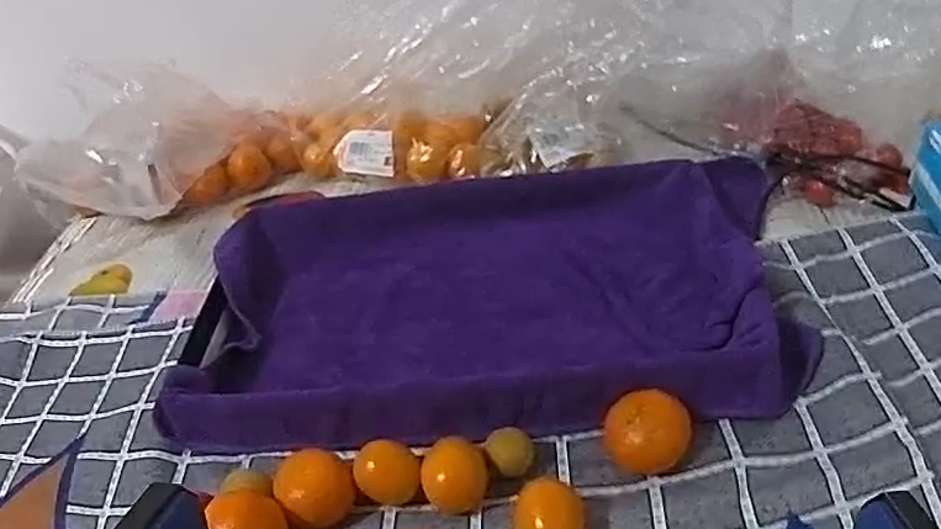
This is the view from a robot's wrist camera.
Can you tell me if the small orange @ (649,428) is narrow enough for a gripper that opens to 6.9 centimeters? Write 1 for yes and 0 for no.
1
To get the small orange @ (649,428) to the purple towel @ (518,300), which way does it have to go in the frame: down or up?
up
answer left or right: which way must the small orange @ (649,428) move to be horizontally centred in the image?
left
